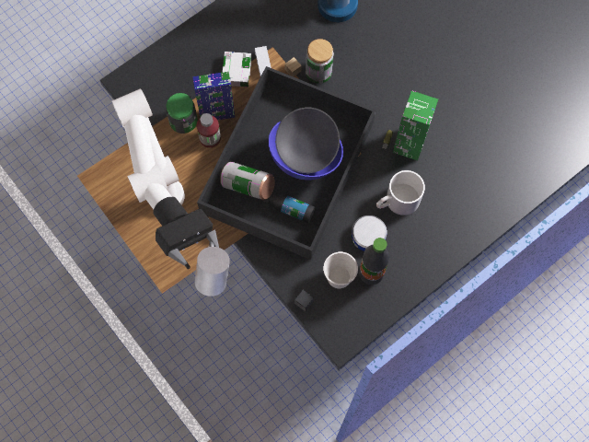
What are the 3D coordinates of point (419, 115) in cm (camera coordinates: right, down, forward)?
(28.9, -24.4, 222.6)

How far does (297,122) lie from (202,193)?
0.296 m

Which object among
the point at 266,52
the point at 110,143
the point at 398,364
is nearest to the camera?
the point at 398,364

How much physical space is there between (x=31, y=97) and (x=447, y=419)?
186.6 cm

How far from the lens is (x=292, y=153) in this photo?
2.372m

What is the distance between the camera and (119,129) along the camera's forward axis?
347.1 cm

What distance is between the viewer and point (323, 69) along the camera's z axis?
2.414 metres

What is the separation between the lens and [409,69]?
2505 millimetres

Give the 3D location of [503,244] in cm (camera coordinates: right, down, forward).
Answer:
(72.7, 8.2, 333.8)

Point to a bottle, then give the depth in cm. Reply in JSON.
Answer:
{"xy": [291, 206], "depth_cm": 233.2}

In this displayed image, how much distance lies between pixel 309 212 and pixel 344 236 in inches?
4.26

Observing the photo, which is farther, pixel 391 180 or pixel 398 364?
pixel 391 180

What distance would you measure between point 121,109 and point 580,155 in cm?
115.3

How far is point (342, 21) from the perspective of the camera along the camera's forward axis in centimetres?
254.4

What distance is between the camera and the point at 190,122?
2397 mm

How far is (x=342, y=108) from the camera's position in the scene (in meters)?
2.437

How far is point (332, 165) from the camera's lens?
2351 millimetres

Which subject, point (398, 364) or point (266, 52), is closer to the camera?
point (398, 364)
